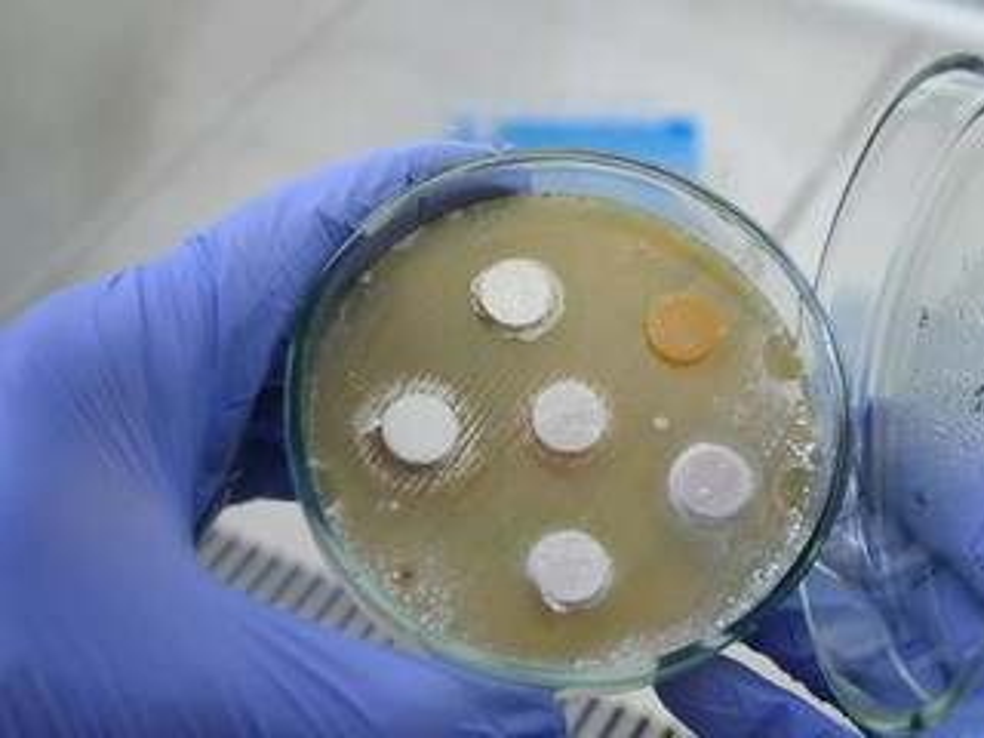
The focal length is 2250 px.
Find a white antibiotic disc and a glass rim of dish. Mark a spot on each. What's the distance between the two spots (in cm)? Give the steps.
White antibiotic disc: pixel (570, 570), depth: about 35.9 cm
Glass rim of dish: pixel (413, 216), depth: about 38.0 cm
Difference in the image plane: about 6.4 cm
Depth difference = 38.0 - 35.9 = 2.1 cm
Straight-line distance = sqrt(difference in the image plane^2 + depth difference^2) = sqrt(6.4^2 + 2.1^2) = 6.7 cm
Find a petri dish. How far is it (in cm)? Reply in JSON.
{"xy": [970, 388], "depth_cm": 35.3}
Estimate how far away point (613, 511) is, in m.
0.368
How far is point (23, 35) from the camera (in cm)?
53.4
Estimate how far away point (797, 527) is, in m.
0.371
